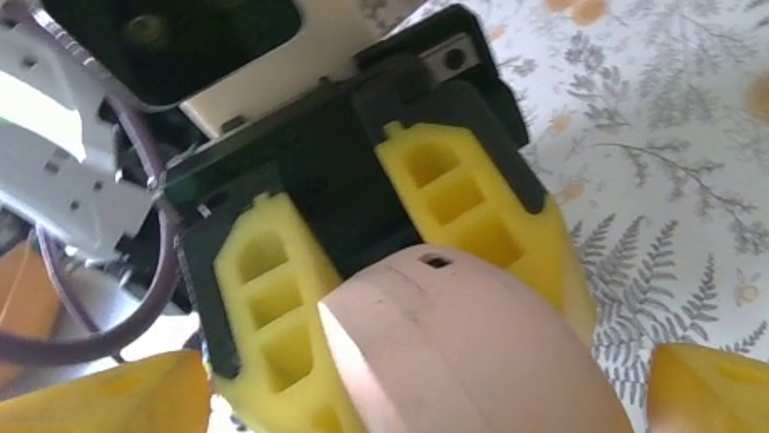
How long is a straight line from the fingertips to the case at (467,397) in centimeters? Number only. Answer: 2.0
